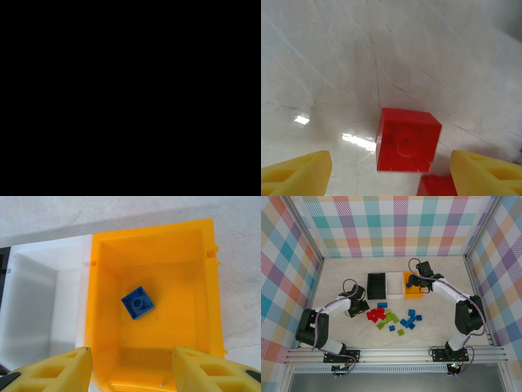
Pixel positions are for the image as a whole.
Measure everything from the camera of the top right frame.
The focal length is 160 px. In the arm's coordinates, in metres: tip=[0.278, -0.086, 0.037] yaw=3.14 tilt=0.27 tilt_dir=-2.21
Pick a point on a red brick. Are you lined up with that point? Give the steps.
Red brick: pixel (407, 140)
Where the gripper would land: (390, 159)
Error right in the picture: about 0.009 m
Error up in the picture: about 0.013 m
Picture right, in the arm's axes = (cos(yaw), sin(yaw)) = (cos(3.14), sin(3.14)) = (-1.000, 0.002)
Picture up, in the arm's axes = (-sin(yaw), cos(yaw)) = (-0.002, -1.000)
Move = error right * picture right + error up * picture up = 0.009 * (-1.000, 0.002) + 0.013 * (-0.002, -1.000) = (-0.009, -0.013) m
Target = tip + move = (0.278, -0.086) + (-0.009, -0.013) = (0.269, -0.099) m
Length of the move = sqrt((-0.009)^2 + (-0.013)^2) = 0.016 m
Lined up (within 0.02 m)? 0.016 < 0.02, so yes
